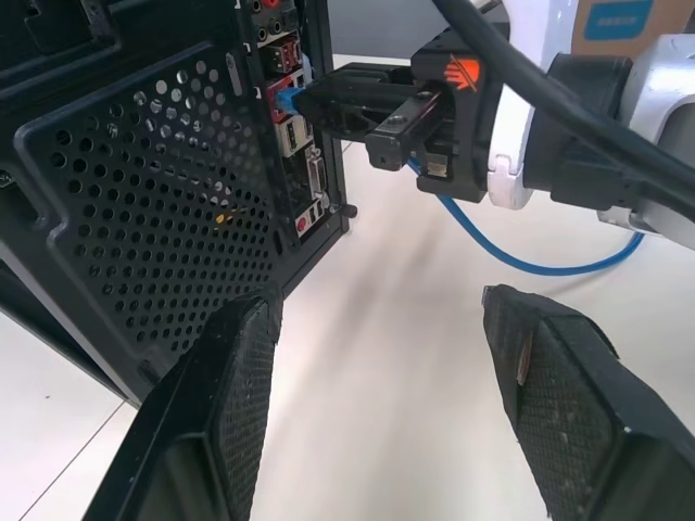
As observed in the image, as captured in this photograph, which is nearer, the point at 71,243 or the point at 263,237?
the point at 71,243

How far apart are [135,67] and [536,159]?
14.5 cm

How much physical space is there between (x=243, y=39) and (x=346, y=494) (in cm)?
21.9

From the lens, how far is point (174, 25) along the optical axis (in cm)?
16.0

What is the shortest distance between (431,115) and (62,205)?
0.430 feet

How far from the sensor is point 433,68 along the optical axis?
0.147m

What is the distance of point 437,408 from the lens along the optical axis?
0.769 feet

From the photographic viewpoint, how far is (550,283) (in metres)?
0.286

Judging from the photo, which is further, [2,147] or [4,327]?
[4,327]

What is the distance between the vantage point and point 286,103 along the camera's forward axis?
224 millimetres

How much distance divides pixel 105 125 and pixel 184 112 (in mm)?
34

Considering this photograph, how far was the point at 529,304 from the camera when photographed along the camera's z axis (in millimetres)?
82

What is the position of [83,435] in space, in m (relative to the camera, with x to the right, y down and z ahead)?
(-0.153, 0.101, 0.244)

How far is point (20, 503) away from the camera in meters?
0.221

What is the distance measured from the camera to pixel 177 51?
16.5 centimetres

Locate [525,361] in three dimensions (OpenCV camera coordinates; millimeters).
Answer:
(33, 19, 79)

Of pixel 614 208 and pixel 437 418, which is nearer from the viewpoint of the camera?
pixel 614 208
